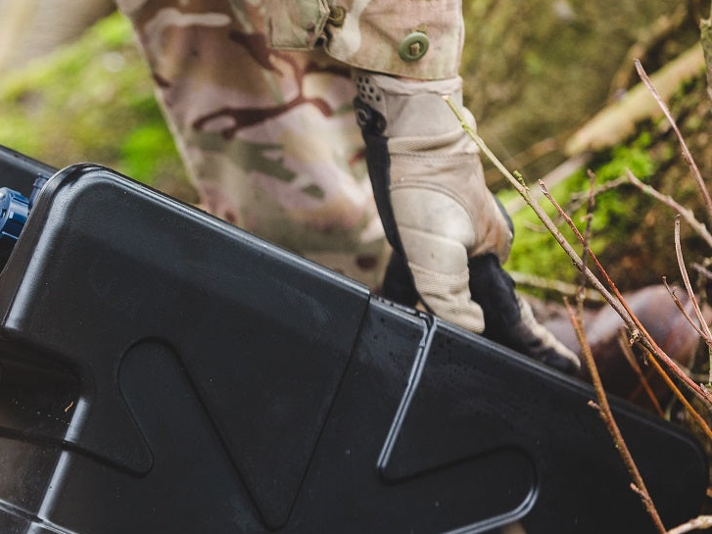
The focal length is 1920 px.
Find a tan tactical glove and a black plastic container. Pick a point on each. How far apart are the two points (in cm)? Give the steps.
Tan tactical glove: pixel (443, 215), depth ≈ 112.6 cm
Black plastic container: pixel (219, 455), depth ≈ 107.8 cm
Gap across the image ≈ 19.1 cm
Depth gap = 112.6 − 107.8 = 4.8 cm
Distance = √(gap across the image² + depth gap²) = √(19.1² + 4.8²) = 19.7 cm
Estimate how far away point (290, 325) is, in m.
1.078
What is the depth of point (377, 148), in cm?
114.0
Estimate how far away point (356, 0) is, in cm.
110.3
